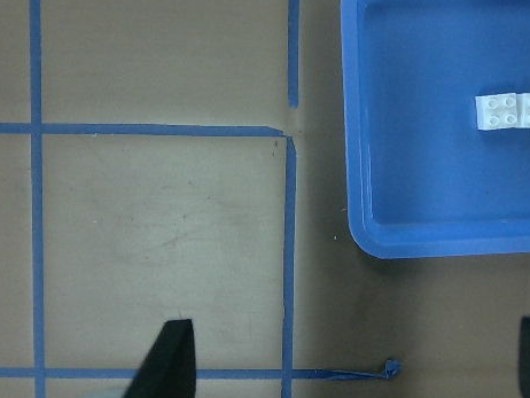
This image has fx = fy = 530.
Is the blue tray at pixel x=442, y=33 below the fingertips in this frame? No
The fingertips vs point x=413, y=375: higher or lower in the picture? Higher
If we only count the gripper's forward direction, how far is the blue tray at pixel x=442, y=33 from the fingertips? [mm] About 363 millimeters
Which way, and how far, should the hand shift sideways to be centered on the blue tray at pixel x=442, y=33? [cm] 10.3 centimeters right
